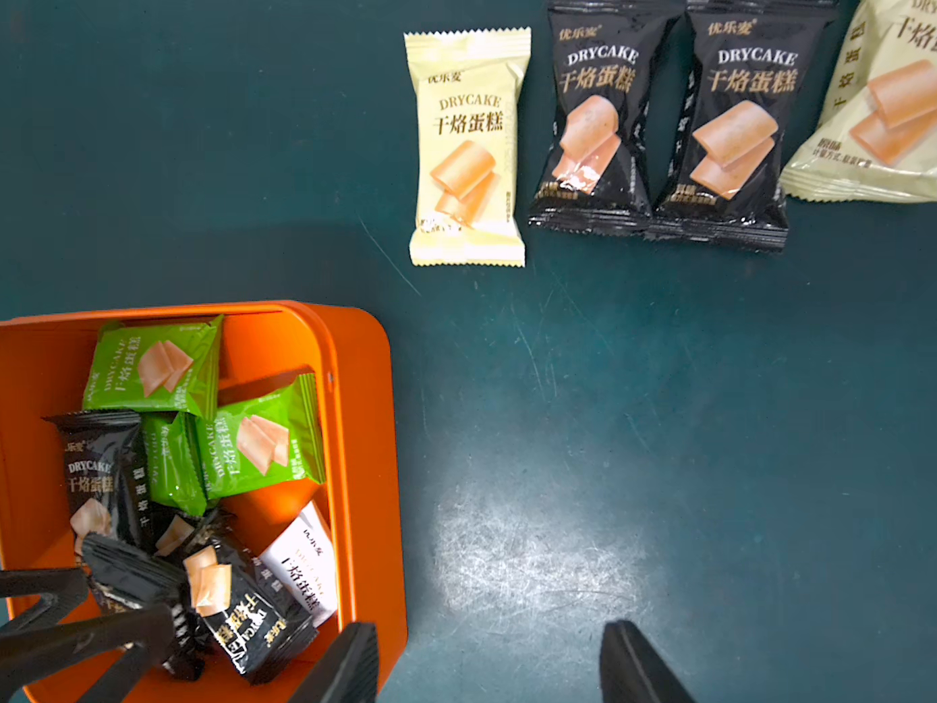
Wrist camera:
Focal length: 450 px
Is the black packet located at [754, 38] still farther away than 21 cm along the line the tool tip is pointing?
no
What movement along the gripper's own three axes takes its tips to the yellow packet located at [916, 46] (cm)? Reply in plain English.
Should be 16.1 cm right, 12.2 cm up and 13.9 cm forward.
For alignment with the black packet located at [754, 38], how should the TCP move sideways and vertically in the tool frame (cm)? Reply in plain English.
Just 10.9 cm right and 12.7 cm up.
